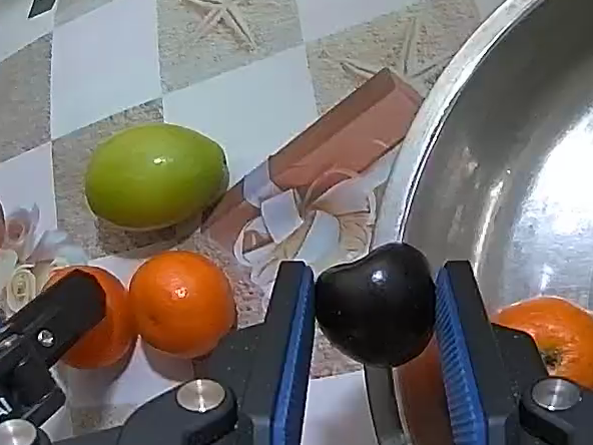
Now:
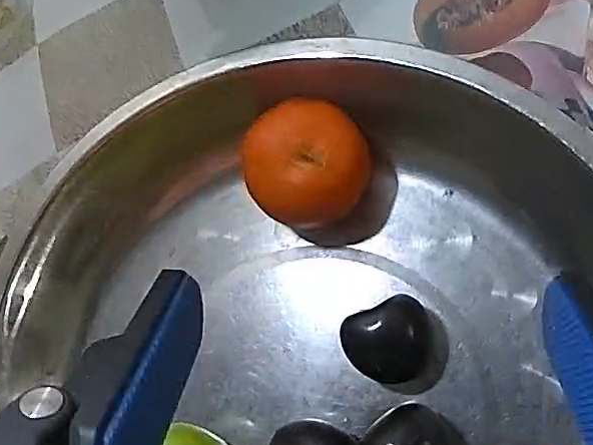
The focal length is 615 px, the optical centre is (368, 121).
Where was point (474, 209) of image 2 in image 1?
out of view
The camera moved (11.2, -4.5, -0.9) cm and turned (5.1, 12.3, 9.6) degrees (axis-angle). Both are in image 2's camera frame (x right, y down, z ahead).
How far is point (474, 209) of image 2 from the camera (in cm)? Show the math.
In image 1: out of view, so can't triangulate
Depth: about 19.6 cm
